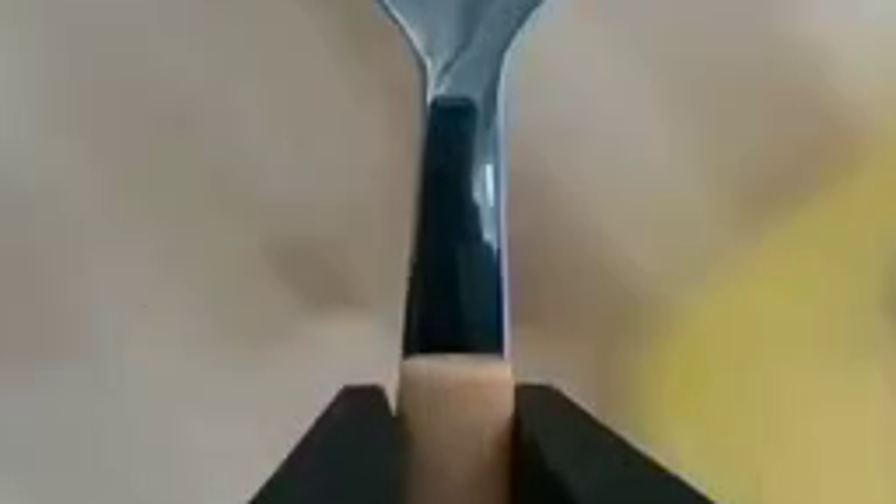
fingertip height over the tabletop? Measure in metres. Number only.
0.163
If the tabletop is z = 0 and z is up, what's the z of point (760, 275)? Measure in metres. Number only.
0.000
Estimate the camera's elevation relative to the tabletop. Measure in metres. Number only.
0.266
